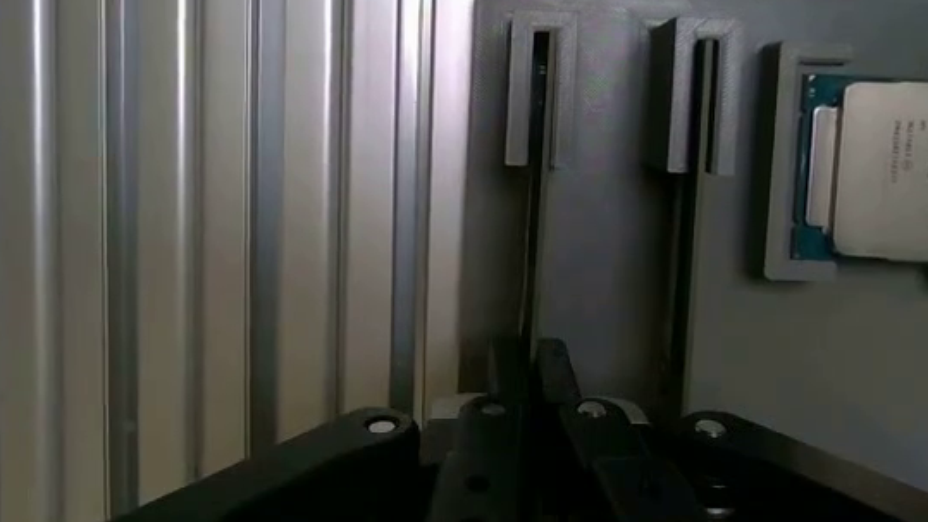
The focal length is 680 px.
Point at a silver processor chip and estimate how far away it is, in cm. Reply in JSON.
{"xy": [918, 143], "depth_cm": 15.7}
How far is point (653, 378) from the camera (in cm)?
17.5
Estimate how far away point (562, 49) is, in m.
0.154
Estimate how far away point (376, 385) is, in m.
0.184
